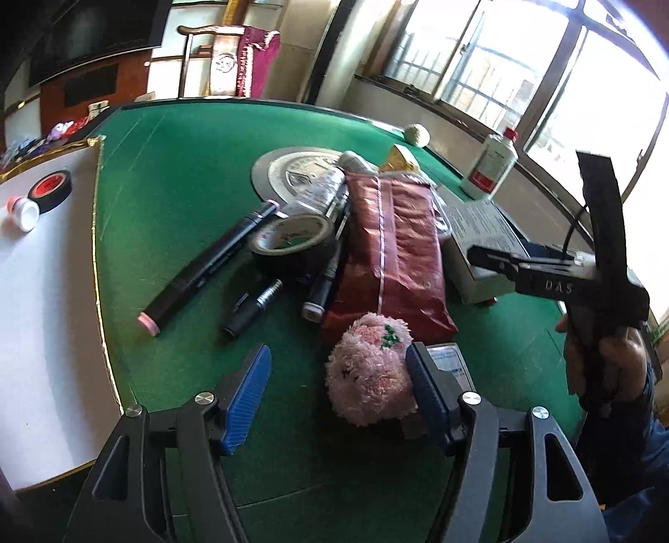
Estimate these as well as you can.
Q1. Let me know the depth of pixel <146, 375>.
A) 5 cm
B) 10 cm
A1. B)

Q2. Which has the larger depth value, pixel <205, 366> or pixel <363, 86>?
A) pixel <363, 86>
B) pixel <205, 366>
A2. A)

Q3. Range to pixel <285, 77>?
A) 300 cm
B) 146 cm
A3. B)

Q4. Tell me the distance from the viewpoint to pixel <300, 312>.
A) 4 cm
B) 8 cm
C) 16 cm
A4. C)

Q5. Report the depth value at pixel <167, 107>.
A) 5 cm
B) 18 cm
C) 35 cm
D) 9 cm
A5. C)

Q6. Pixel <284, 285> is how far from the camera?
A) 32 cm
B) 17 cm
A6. B)

